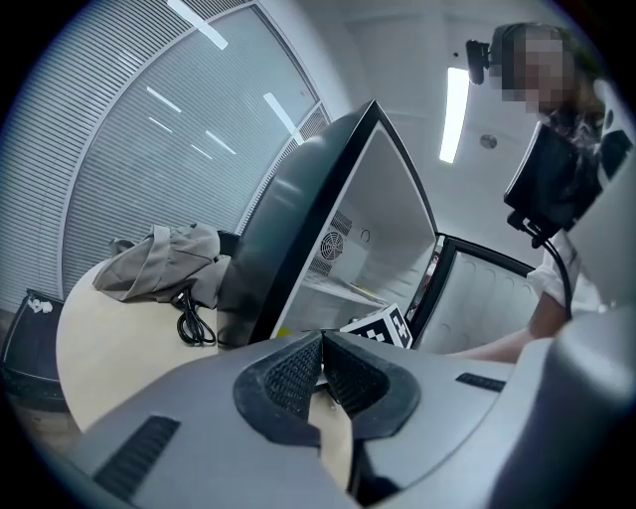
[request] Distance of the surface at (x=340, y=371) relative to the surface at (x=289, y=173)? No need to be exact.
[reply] 0.29 m
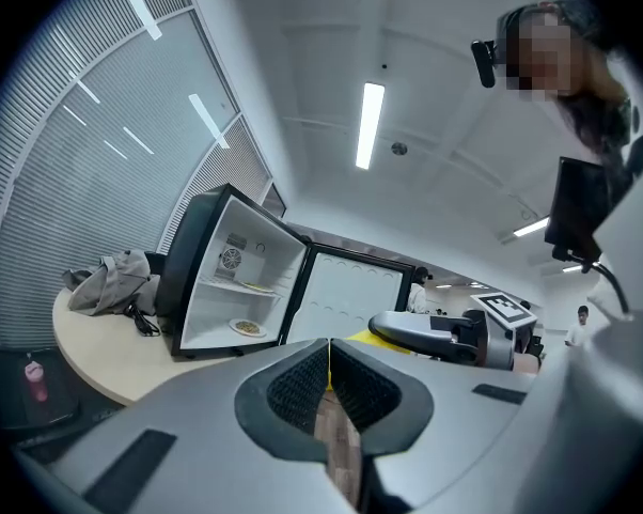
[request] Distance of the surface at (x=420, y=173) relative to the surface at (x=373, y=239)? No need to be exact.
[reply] 1.60 m
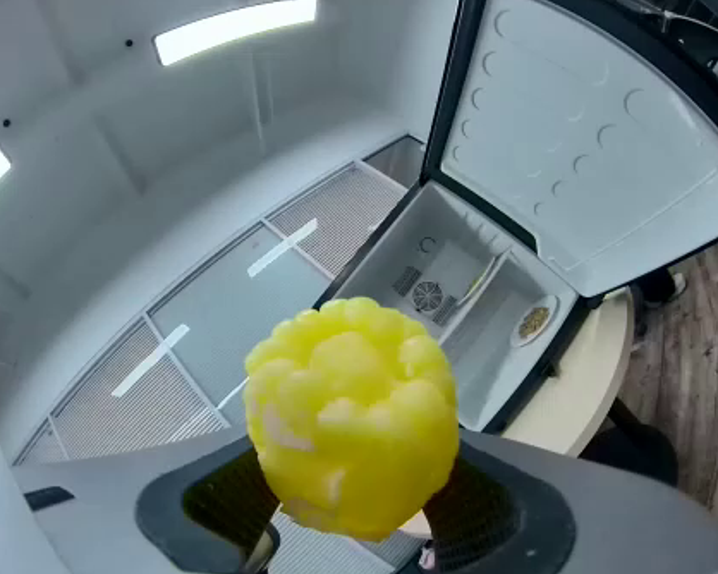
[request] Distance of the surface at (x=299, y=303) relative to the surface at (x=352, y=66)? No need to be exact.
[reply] 2.93 m
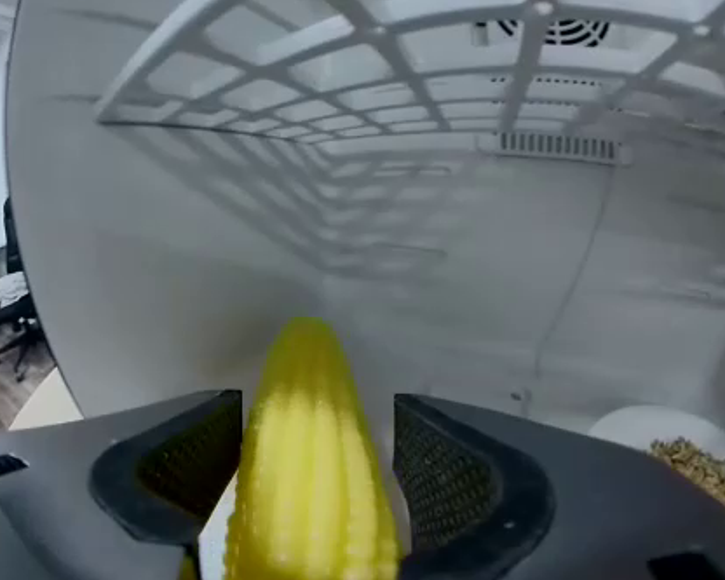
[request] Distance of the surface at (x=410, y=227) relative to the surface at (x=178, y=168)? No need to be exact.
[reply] 0.15 m
